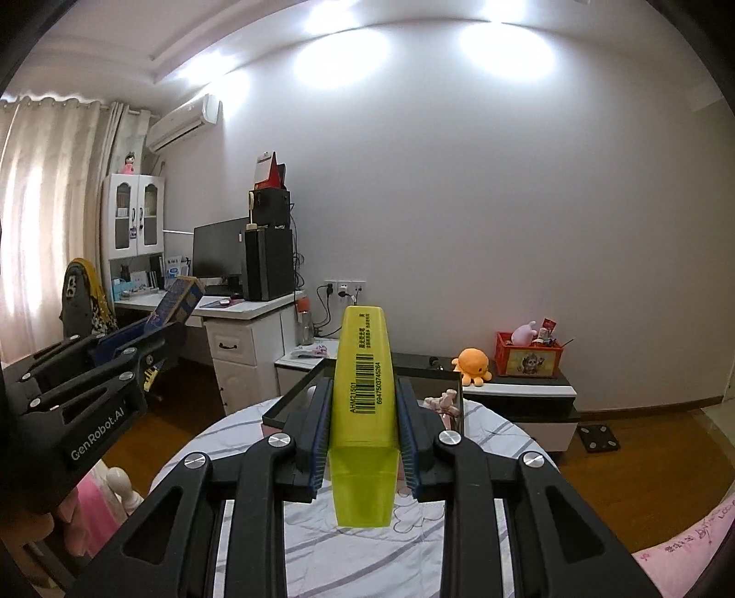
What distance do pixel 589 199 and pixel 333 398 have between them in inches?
66.90

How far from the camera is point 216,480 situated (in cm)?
6.1

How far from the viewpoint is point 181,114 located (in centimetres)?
147.2

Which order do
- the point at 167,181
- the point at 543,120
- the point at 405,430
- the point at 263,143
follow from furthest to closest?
the point at 167,181, the point at 263,143, the point at 543,120, the point at 405,430

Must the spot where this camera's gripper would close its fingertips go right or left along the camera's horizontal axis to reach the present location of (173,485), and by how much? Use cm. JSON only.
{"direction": "left", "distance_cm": 5.0}

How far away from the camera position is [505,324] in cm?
135.9

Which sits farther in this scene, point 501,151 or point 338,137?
point 338,137

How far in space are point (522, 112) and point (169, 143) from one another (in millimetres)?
2649

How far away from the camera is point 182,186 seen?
5.886 feet

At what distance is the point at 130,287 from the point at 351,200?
1.881 meters

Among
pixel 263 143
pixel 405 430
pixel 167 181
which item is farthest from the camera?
pixel 167 181

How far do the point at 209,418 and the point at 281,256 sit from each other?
1.100 m

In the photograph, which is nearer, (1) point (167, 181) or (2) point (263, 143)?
(2) point (263, 143)

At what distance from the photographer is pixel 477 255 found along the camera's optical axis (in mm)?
1329

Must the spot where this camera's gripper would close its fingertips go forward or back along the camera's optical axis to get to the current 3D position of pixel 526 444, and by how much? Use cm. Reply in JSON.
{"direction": "forward", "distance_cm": 22.0}

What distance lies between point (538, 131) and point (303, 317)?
168.7cm

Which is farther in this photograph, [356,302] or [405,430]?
[356,302]

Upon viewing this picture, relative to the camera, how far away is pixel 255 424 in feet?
1.410

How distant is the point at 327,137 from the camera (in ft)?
4.588

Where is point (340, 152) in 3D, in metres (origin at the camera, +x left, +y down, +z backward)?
(0.119, -0.916, -1.399)

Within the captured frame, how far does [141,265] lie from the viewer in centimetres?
189.4

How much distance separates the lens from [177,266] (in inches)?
75.58

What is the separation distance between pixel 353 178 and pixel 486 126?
79.7 centimetres

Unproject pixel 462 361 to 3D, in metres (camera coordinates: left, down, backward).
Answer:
(-0.450, 0.206, -1.200)

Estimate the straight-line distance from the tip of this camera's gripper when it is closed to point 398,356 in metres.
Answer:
1.390

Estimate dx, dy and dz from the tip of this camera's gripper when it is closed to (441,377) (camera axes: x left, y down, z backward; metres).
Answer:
(-0.150, 0.079, -0.381)

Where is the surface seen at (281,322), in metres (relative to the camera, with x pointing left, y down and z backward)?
(0.408, 0.036, -1.417)
